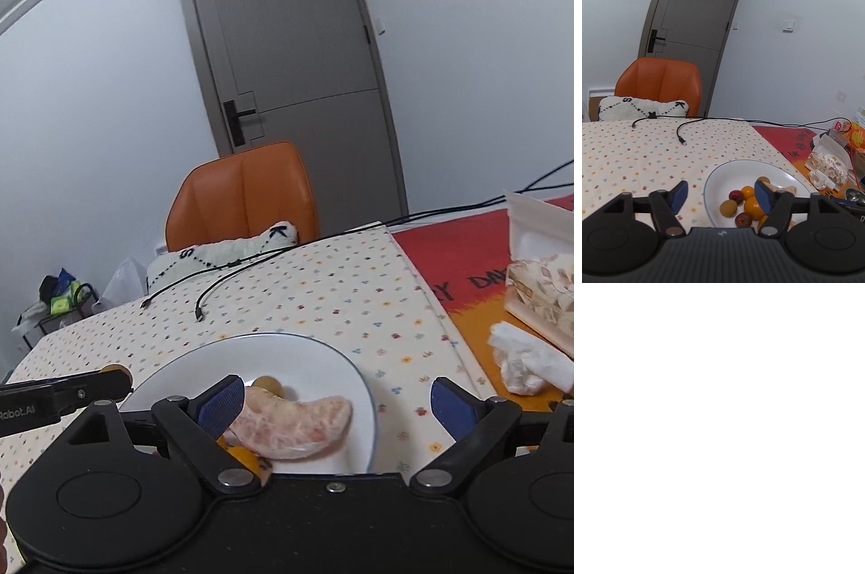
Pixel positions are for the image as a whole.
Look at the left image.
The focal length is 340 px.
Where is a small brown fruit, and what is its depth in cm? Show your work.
Location: (268, 384)
Opposite edges: (255, 379), (283, 389)
Span in the image = √((283 - 255)² + (389 - 379)²) = 30 px
Physical span ≈ 2.1 cm
Distance = focal length · physical span / span in the image = 340 · 2.1 / 30 = 23.8 cm
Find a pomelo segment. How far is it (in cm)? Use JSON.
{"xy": [299, 426], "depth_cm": 19.5}
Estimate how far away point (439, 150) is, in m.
1.165
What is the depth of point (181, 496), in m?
0.047
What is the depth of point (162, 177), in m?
1.449
